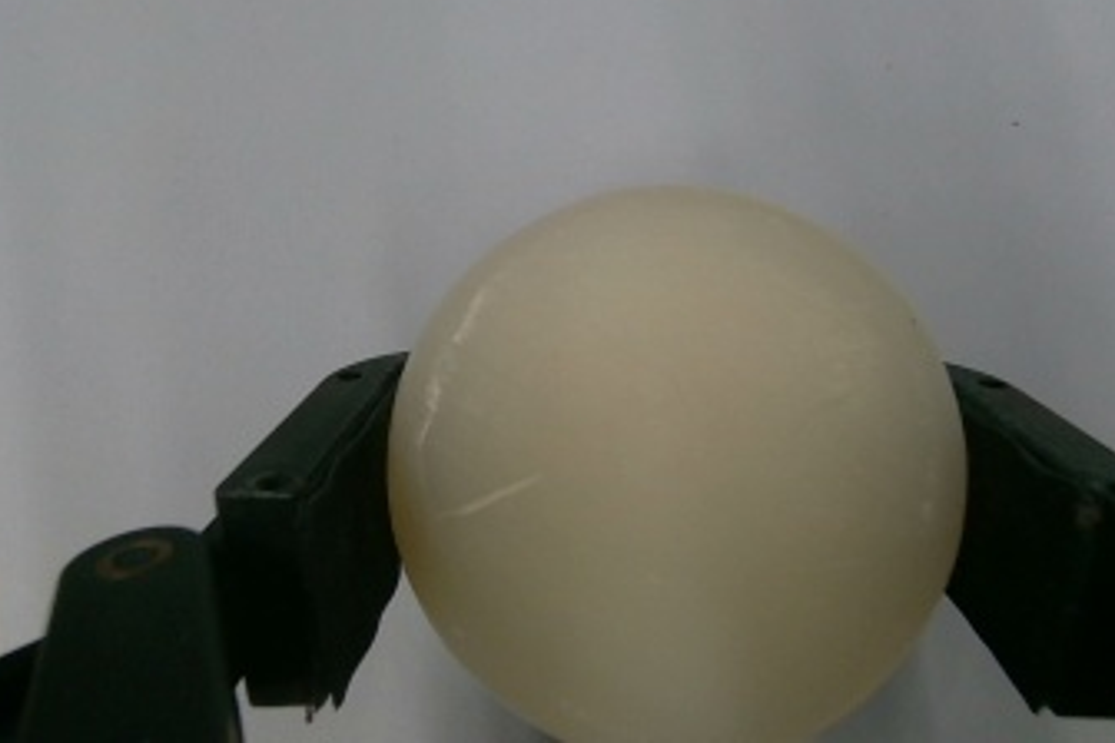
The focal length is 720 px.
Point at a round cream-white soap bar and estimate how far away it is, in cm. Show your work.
Position in the image: (678, 436)
Endpoints: (393, 466), (964, 466)
Span in the image = 964 − 393 = 571 px
Physical span ≈ 5.4 cm
Depth = focal length × physical span ÷ span in the image = 720 × 5.4 ÷ 571 = 6.8 cm
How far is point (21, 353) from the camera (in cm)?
11.5
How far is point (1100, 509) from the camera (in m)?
0.060
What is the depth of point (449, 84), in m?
0.117
